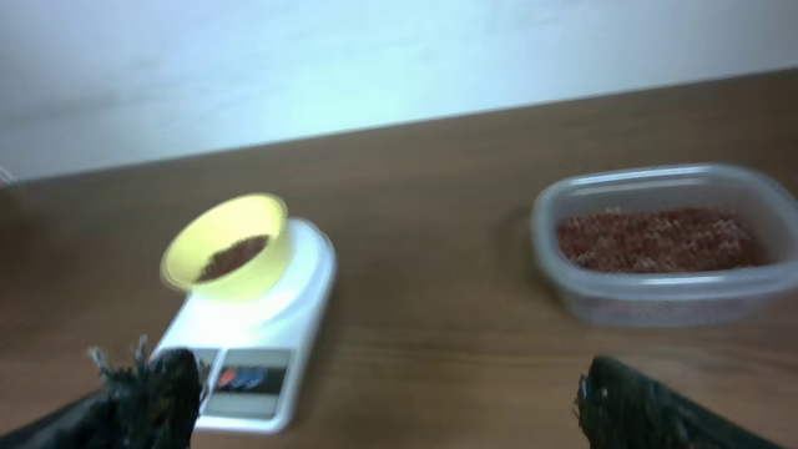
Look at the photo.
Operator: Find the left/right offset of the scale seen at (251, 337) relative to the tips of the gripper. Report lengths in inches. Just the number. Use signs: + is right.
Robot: -5.1
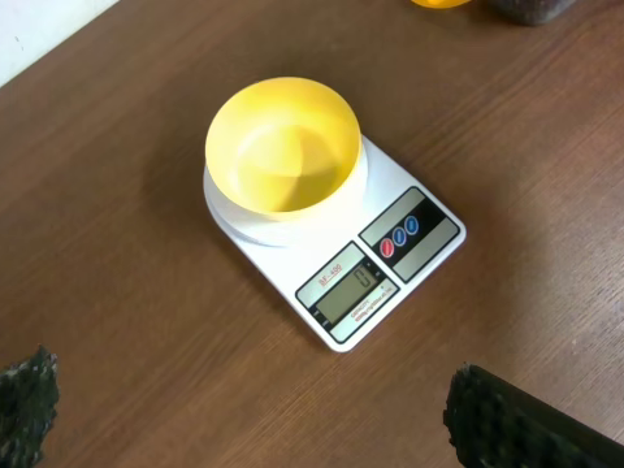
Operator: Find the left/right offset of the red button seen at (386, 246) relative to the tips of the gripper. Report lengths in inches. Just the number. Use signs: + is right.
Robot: 4.2
